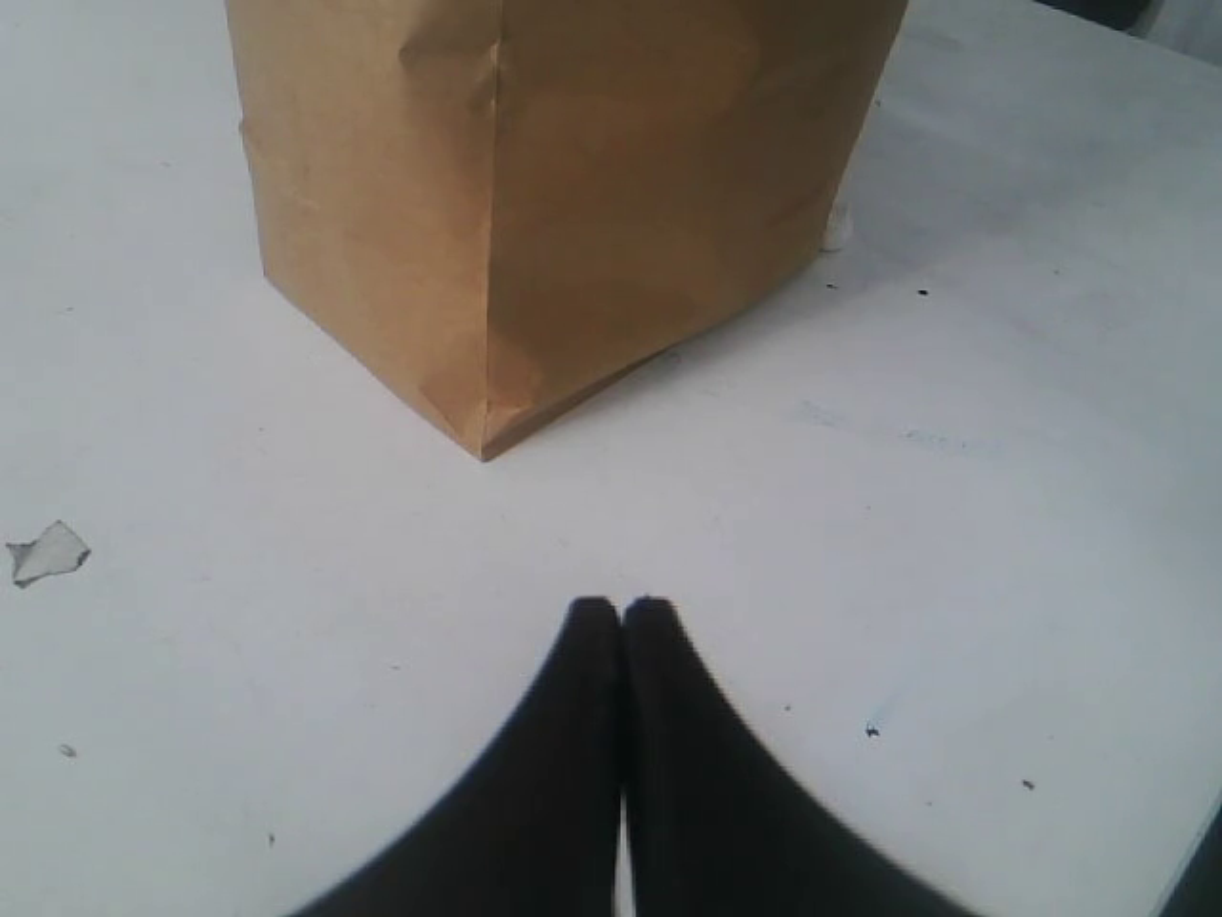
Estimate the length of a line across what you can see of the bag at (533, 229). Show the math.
True span: about 22.2 cm
Edge pixels: (260, 229), (821, 229)
Apparent span = 821 - 260 = 561 px
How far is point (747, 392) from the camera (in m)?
0.366
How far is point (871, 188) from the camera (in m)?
0.509
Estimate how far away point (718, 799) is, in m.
0.074
